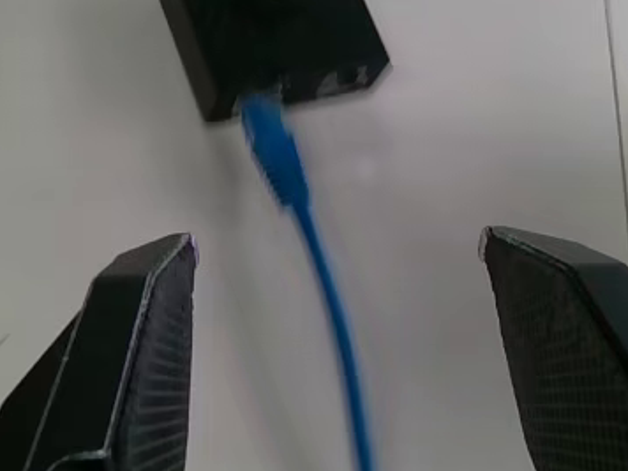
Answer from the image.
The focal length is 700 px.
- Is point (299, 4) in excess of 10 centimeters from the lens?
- Yes.
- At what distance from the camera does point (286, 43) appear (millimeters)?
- I'd say 191 millimeters.
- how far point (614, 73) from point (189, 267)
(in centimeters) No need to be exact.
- My estimate is 22 centimeters.
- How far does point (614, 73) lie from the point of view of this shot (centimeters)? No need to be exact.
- 26 centimeters or so.
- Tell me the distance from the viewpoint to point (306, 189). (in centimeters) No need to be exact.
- It's 18 centimeters away.
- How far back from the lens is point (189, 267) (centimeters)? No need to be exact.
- Its depth is about 9 centimeters.
